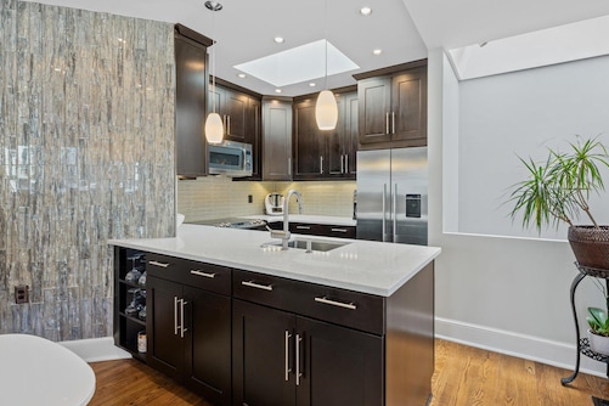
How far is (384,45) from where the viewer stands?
115 inches

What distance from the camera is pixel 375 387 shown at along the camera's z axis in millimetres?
1309

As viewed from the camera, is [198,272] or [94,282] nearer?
[198,272]

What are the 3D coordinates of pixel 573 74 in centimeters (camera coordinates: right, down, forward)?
(255, -122, 295)

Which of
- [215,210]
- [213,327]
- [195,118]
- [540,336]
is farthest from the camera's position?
[215,210]

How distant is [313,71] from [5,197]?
3.05 meters

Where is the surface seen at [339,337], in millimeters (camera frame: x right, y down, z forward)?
(152, 562, 1408)

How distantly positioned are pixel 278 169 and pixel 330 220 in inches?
41.7

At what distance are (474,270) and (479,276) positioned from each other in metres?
0.06

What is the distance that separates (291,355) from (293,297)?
0.89 feet

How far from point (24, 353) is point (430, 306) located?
1.85 metres

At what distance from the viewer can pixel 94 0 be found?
233cm

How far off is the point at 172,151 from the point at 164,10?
104 centimetres

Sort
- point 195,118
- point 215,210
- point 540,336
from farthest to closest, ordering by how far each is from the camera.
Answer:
point 215,210
point 195,118
point 540,336

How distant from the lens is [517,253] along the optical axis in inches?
98.2

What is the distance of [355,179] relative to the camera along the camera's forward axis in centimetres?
415

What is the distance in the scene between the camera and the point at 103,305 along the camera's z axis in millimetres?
2629

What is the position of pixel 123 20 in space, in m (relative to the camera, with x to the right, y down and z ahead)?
(-1.37, -1.40, 2.54)

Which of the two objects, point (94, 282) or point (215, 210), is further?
point (215, 210)

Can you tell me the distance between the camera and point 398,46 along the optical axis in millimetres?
2933

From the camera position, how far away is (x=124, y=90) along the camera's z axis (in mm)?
2579

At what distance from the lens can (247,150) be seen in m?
4.32
